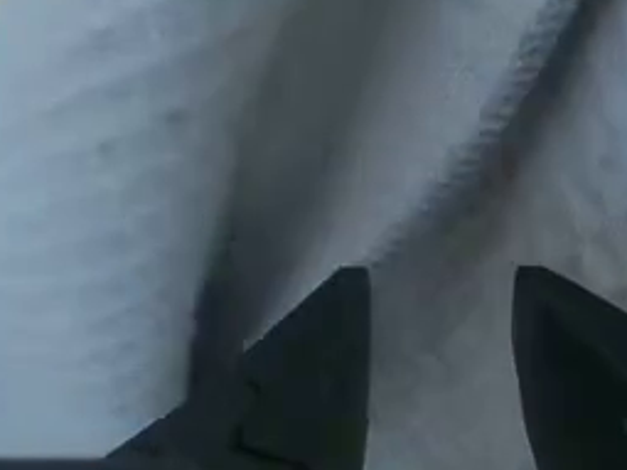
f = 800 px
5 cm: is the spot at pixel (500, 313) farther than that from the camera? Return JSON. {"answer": true}
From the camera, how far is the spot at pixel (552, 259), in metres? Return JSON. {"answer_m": 0.110}
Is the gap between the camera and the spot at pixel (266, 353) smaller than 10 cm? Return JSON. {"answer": true}
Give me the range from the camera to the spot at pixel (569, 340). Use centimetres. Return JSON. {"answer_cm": 8.3}
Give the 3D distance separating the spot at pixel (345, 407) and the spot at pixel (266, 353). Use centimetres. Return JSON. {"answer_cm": 0.9}
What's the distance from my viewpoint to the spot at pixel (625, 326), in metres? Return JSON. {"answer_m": 0.083}
